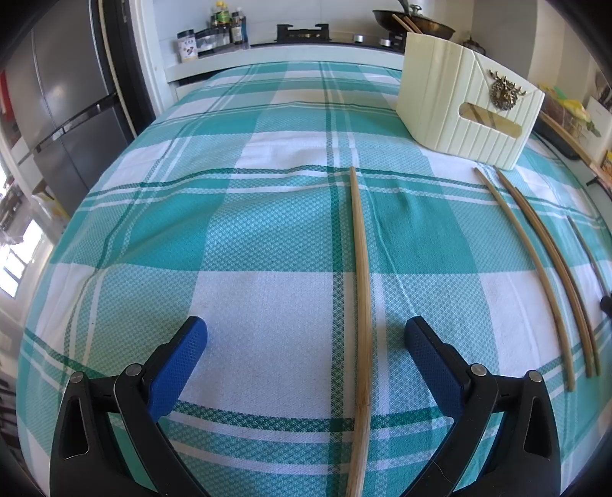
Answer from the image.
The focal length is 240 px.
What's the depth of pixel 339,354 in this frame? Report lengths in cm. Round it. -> 10 cm
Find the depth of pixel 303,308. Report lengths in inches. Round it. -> 4 in
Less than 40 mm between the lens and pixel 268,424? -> No
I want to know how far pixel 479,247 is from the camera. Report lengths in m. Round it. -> 0.13 m
